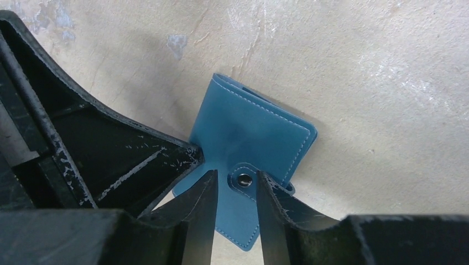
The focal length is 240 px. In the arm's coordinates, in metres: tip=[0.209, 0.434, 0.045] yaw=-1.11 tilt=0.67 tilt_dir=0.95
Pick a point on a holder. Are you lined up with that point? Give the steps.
Holder: pixel (249, 130)
Spot straight below the gripper: (241, 172)
Error right in the picture ≈ 0.004 m
Error up in the picture ≈ 0.028 m
Picture right, in the arm's axes = (cos(yaw), sin(yaw)) = (cos(-1.11), sin(-1.11)) = (0.445, -0.896)
Picture up, in the arm's axes = (-sin(yaw), cos(yaw)) = (0.896, 0.445)
Move = error right * picture right + error up * picture up = 0.004 * (0.445, -0.896) + 0.028 * (0.896, 0.445) = (0.027, 0.009) m
Goal = tip + move = (0.209, 0.434) + (0.027, 0.009) = (0.236, 0.443) m
Length of the move = sqrt(0.027^2 + 0.009^2) = 0.028 m
Lined up (within 0.02 m)? 0.028 >= 0.02, so no
